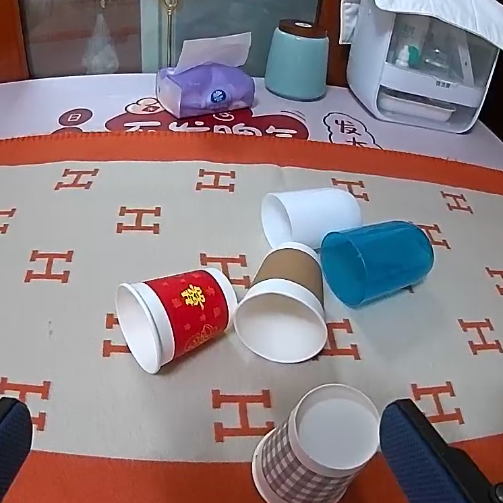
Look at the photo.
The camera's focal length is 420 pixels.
At its longest, the red cup at (x=167, y=316) measures roughly 9.3 cm.
The red cup at (x=167, y=316) is roughly 5.7 cm across.
The camera's distance to the red cup at (x=167, y=316) comes out to 28.6 cm.
As for the blue plastic cup at (x=373, y=261) and the purple tissue pack at (x=208, y=87), the farther away is the purple tissue pack.
